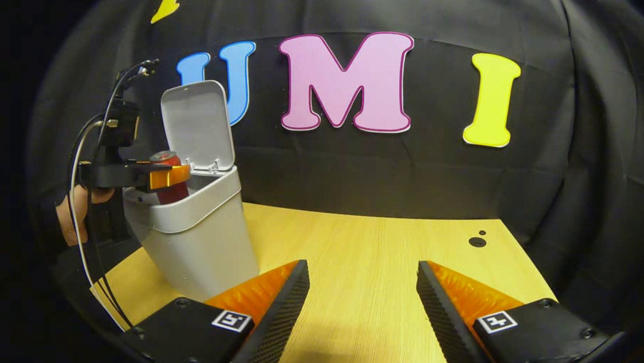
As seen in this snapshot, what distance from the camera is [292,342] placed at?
1.046 feet

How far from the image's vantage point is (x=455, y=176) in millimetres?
623

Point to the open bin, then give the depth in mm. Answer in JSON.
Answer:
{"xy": [195, 246], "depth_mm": 297}

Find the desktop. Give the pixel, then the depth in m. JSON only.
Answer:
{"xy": [367, 254], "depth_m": 0.585}

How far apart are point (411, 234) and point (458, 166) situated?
28.4 cm

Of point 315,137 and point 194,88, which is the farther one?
point 315,137

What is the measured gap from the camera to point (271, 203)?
2.699ft

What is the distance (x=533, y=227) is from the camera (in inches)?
25.59

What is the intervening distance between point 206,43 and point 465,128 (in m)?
0.866

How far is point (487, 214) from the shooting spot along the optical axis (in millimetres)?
670

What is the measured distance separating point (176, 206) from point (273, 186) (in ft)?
1.692

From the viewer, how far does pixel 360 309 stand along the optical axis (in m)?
0.401

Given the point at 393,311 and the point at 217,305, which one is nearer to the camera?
the point at 217,305

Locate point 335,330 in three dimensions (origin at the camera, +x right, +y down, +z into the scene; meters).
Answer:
(0.013, 0.321, 0.349)

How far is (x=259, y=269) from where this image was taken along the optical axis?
1.697 ft

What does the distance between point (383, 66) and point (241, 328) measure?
0.630 meters

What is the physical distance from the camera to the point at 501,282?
397 millimetres

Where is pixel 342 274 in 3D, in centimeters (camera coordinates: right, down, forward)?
(4.3, 25.5, 51.3)

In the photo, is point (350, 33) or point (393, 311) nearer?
point (393, 311)
